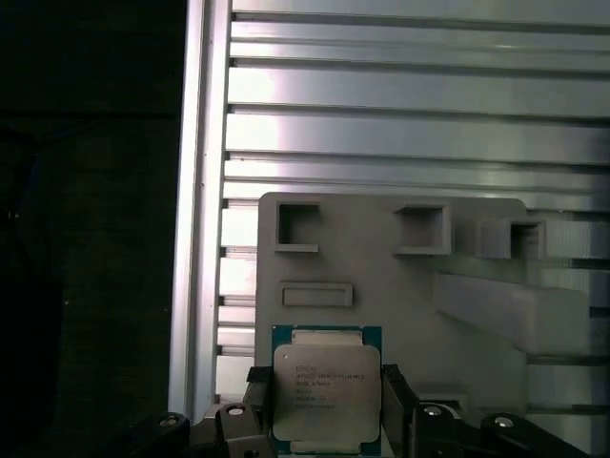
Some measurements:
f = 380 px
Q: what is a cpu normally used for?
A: running a computer's programs
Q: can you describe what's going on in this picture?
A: a dark gripper at the bottom has its fingers on either side of a cpu with a silver lid and green edges. behind it is a grey plate with raised, box-like parts, sitting on a ridged metal surface. the left side of the view is mostly dark.
Q: i need the depth for the grey plastic post block at (400, 287)
I need it in centimetres. Just the number.
A: 30.3
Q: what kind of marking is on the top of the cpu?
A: it has a few lines of small printed text on its metal lid.
Q: Camera distance of the small flat square cpu at (326, 391)? I need it in centimetres. Just the number.
A: 14.9
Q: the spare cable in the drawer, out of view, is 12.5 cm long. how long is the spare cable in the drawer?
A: 12.5 cm
Q: What distance is there between the small flat square cpu at (326, 391) and the grey plastic post block at (400, 287)? I need it in centimetres. Just the number.
A: 17.0
